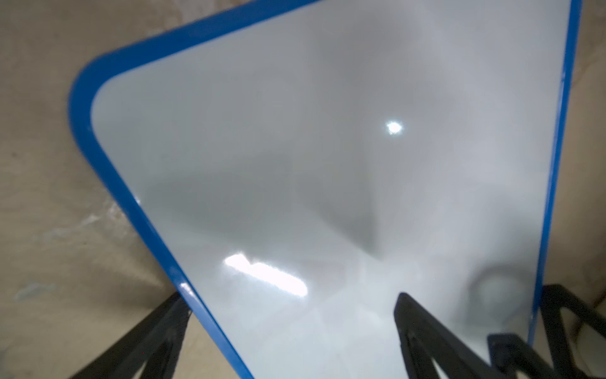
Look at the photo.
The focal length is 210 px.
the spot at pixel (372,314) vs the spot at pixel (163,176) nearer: The spot at pixel (163,176).
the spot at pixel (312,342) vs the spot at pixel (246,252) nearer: The spot at pixel (246,252).
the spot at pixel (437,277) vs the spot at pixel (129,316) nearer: The spot at pixel (129,316).
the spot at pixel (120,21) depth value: 6.4 cm.
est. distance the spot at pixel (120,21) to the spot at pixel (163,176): 4.6 cm.
